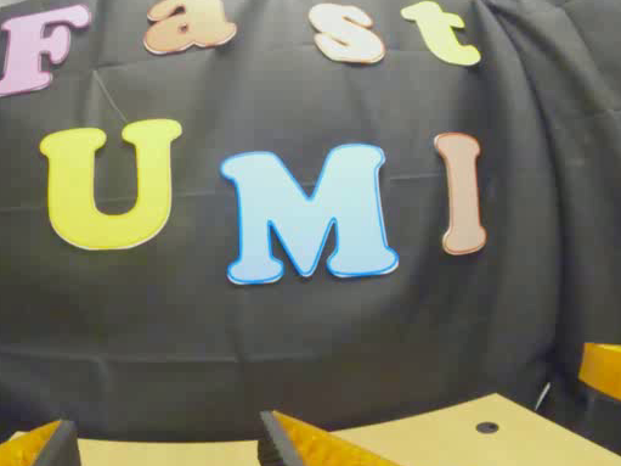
Question: Let me know the depth of the spot at (103, 128).
(A) 0.178 m
(B) 0.356 m
(C) 0.715 m
Answer: (C)

Question: How far away does the spot at (350, 268) sit from the point where this was shot?
(A) 0.493 m
(B) 0.295 m
(C) 1.376 m
(D) 0.824 m
Answer: (D)

Question: Tell me how far into the scene the spot at (55, 144) sits, measured from the camera.
(A) 0.658 m
(B) 0.961 m
(C) 0.450 m
Answer: (A)

